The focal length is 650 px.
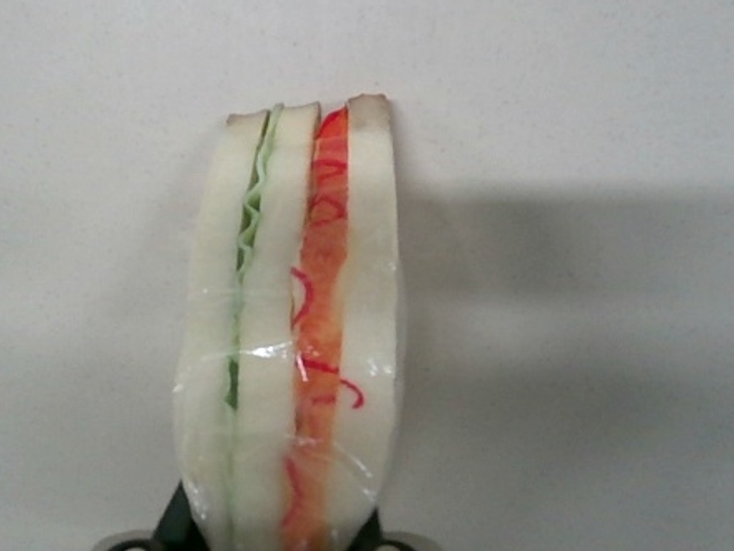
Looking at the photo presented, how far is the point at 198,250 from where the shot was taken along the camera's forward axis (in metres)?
0.145

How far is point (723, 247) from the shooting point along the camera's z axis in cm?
19.2

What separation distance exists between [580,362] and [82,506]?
0.180 meters

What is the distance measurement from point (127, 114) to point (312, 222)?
80 mm

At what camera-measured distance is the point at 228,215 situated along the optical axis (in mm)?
151

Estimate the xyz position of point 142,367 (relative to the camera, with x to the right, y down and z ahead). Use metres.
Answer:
(-0.075, 0.031, 0.210)

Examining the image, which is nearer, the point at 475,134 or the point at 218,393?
the point at 218,393

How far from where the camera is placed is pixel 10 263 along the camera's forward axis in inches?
7.97

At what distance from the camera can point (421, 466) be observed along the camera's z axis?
0.705 ft

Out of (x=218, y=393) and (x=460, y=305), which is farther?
(x=460, y=305)

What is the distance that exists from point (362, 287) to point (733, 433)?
0.143m

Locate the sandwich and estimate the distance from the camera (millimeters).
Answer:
[293,335], 132 millimeters

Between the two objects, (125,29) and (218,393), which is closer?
(218,393)

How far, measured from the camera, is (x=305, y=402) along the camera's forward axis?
12.7cm

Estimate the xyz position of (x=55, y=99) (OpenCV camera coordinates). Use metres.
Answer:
(-0.093, -0.053, 0.189)

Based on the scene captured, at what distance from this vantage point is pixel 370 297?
0.137 meters

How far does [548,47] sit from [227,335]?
118mm

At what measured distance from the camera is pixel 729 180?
187 millimetres
